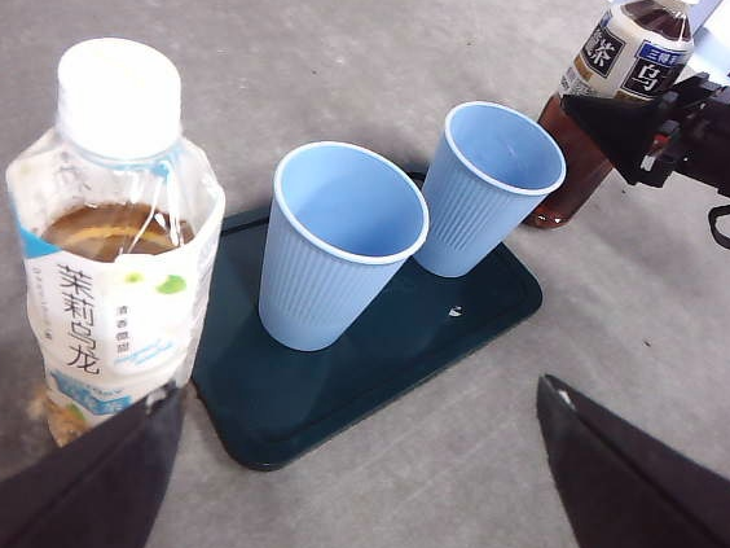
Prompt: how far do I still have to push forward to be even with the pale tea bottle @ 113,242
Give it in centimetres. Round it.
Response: 5

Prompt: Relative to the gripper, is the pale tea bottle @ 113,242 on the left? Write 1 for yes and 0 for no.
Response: 1

